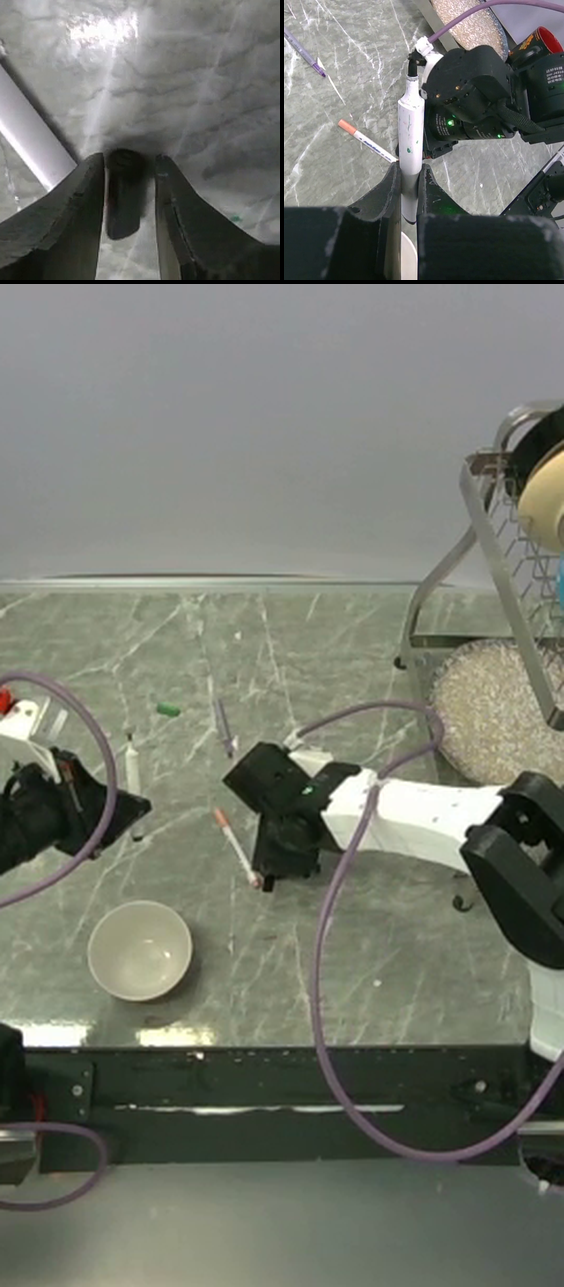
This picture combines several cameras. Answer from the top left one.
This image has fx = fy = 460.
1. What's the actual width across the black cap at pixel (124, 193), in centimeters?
1.3 cm.
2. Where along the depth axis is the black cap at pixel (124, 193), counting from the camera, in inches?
6.0 in.
